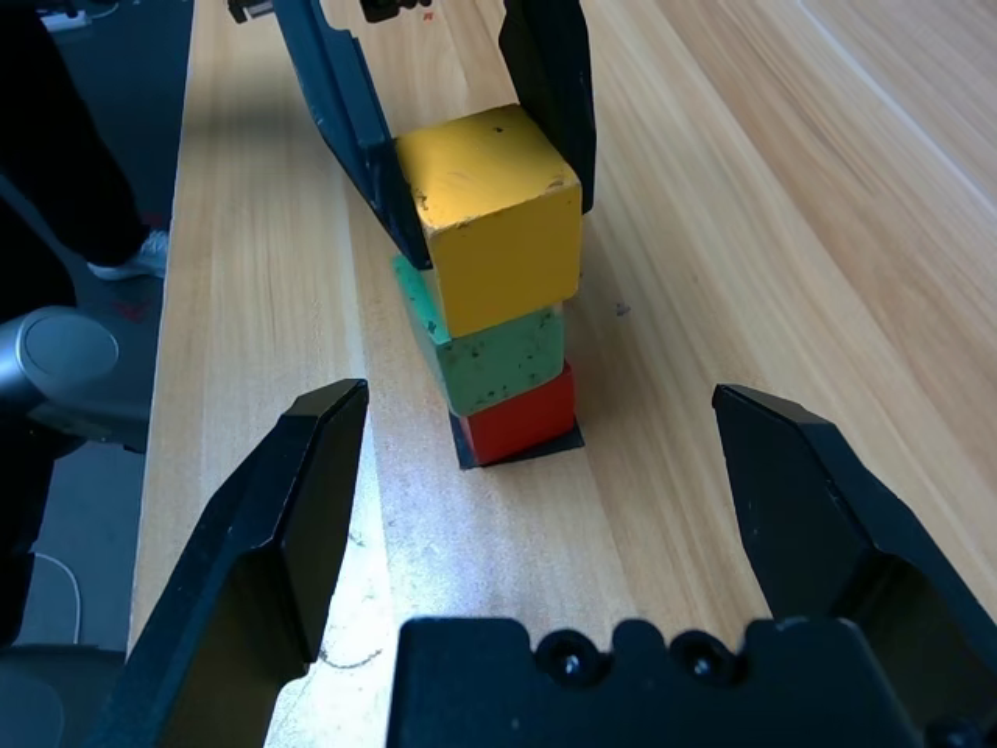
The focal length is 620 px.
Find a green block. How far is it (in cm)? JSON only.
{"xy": [494, 346], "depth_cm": 18.6}
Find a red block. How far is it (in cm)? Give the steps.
Location: (521, 416)
Edge pixels: (468, 447), (574, 394)
Size in the image = √((574 - 468)² + (447 - 394)²) = 119 px
True size ≈ 4.3 cm
Depth = focal length · true size / size in the image = 620 · 4.3 / 119 = 22.4 cm
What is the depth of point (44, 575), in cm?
101.4
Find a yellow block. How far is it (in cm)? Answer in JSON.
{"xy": [488, 201], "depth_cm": 15.3}
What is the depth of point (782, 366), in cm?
25.0
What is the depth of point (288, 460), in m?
0.093
